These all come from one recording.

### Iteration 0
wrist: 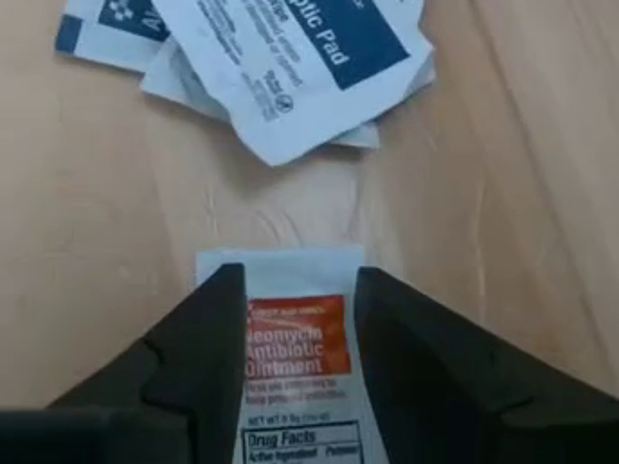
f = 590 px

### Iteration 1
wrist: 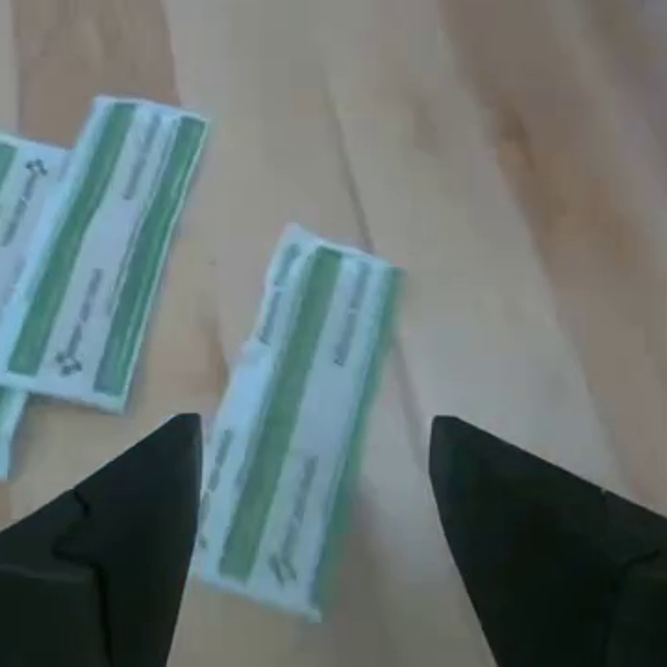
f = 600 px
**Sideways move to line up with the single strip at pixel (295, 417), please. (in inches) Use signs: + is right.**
-0.1

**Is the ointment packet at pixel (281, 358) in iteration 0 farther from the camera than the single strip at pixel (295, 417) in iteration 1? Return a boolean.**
False

